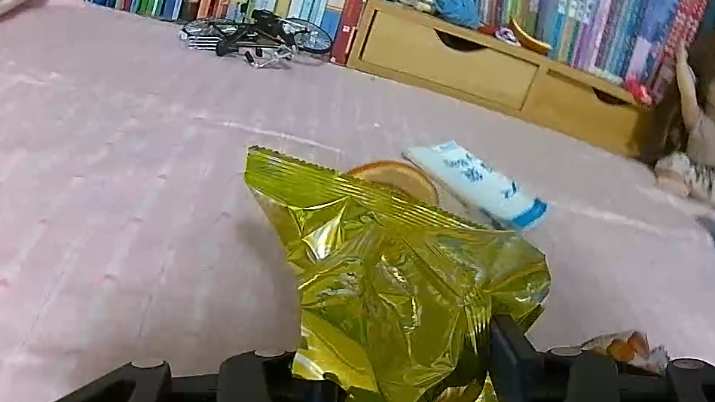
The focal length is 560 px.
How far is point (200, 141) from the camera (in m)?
0.37
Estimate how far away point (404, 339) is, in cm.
13.5
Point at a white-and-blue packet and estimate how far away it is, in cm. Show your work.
Pixel: (478, 181)
Edge pixels: (418, 146), (535, 224)
Apparent span = √((535 - 418)² + (224 - 146)²) = 141 px
Real span ≈ 12.1 cm
Depth = focal length · real span / apparent span = 560 · 12.1 / 141 = 48.1 cm
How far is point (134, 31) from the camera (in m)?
0.54
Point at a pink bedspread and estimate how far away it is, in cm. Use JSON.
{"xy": [47, 185], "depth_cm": 25.9}
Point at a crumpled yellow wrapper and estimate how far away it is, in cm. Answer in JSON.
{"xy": [402, 297], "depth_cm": 14.3}
